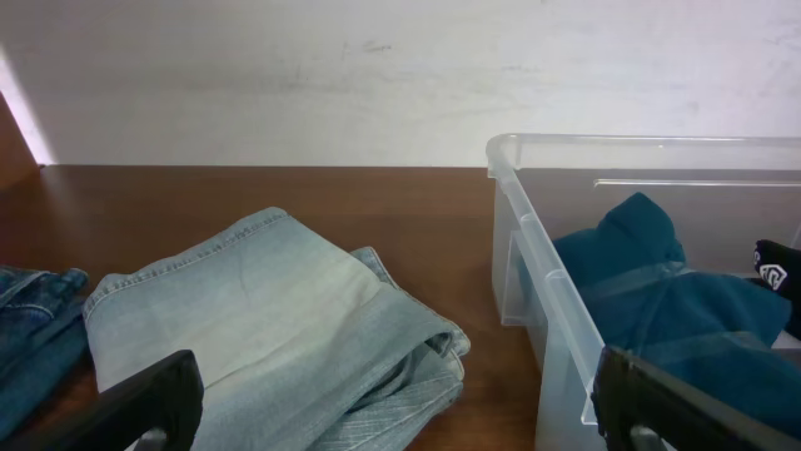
Tell me the gap between the fingertips and the light-blue denim garment at (327, 355).
roughly 7.2 inches
Tell me the gap between the fingertips and the dark blue garment at (43, 333).
roughly 12.2 inches
Tell me the gap between the fingertips and the teal garment at (668, 311).
roughly 8.7 inches
